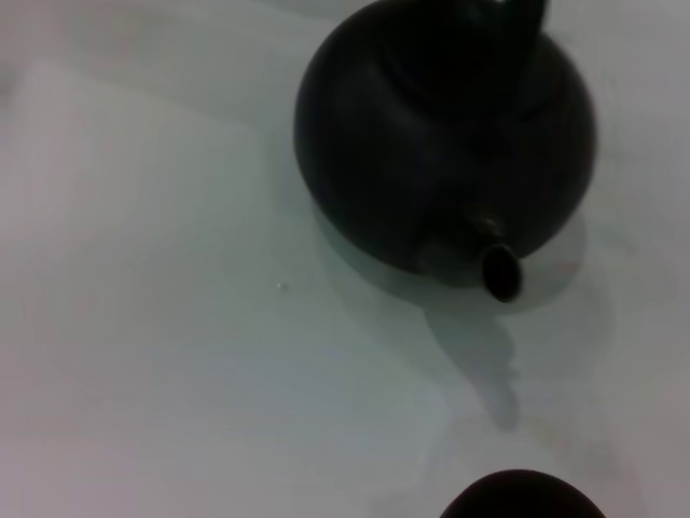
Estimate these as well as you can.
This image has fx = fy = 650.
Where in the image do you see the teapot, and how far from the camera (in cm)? x=441, y=140, 23 cm
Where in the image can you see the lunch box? I'd need a view that shows the lunch box, and this one doesn't.
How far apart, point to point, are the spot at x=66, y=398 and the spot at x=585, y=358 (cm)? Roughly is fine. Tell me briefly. Between the spot at x=66, y=398 and the spot at x=585, y=358, the distance is 22 cm.
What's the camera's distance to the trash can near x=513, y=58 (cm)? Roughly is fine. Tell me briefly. I can't tell, because I don't see any trash can.
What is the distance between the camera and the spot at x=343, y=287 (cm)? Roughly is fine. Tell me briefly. Relative to the camera, the spot at x=343, y=287 sits at a depth of 30 cm.
